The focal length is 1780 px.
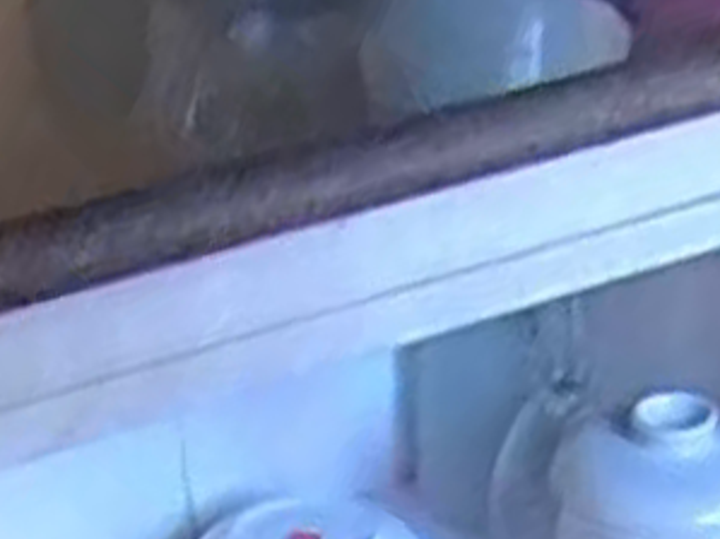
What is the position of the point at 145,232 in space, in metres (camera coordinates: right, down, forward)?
(-0.043, -0.007, 0.359)

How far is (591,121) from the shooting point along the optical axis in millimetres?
406

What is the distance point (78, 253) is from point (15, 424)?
0.148ft

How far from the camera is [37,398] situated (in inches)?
14.86

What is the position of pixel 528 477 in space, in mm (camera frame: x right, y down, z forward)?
(79, 98, 838)

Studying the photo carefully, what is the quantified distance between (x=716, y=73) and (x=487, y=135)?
5.9cm

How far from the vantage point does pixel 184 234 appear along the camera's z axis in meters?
0.36

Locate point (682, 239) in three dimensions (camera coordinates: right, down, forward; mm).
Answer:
(80, -7, 447)

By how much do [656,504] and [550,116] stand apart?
0.29 meters

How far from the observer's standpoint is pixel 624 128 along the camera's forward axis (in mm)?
407

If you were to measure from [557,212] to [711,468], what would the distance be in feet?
0.93

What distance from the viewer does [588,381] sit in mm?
777

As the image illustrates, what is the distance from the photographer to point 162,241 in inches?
14.19

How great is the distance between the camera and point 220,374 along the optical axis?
40.2 cm

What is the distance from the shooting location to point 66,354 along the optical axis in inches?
14.85

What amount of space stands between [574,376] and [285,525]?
0.463 ft

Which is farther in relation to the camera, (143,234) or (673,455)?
(673,455)

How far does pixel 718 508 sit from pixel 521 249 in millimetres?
277

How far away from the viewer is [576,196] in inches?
16.50
